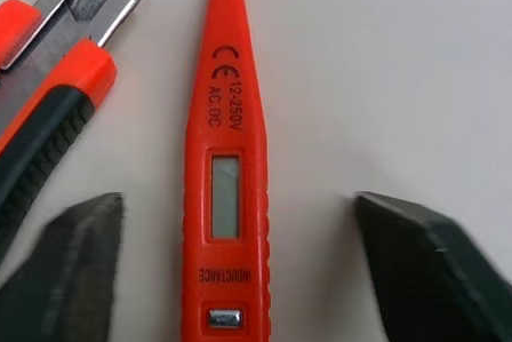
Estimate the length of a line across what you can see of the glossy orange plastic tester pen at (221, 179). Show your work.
Actual span ≈ 1.8 cm
Edge pixels: (184, 179), (268, 179)
Apparent span = 268 − 184 = 84 px
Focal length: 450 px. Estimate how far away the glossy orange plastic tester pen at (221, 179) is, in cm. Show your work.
Distance = focal length × actual span ÷ apparent span = 450 × 1.8 ÷ 84 = 9.6 cm
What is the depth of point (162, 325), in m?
0.098
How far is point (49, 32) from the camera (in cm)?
11.1
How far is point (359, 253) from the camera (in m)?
0.103
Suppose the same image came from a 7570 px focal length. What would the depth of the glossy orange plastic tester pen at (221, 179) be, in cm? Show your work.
Distance = focal length × actual span ÷ apparent span = 7570 × 1.8 ÷ 84 = 162.2 cm
